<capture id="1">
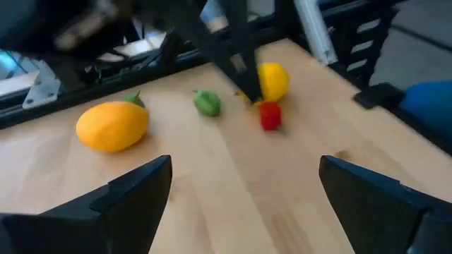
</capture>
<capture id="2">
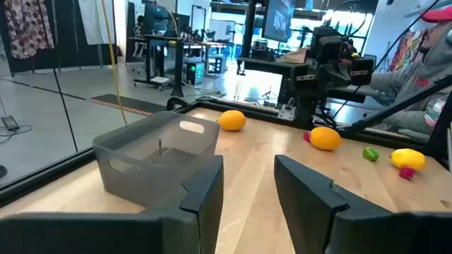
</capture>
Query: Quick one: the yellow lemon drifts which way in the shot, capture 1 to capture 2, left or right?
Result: right
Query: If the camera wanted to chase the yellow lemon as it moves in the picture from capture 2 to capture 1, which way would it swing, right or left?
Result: left
